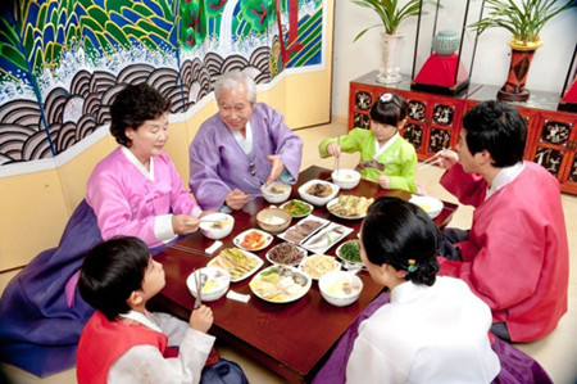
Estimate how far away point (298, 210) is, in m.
2.412
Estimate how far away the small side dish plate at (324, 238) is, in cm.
212.5
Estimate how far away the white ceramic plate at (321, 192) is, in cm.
248.4
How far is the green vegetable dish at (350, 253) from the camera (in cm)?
200.0
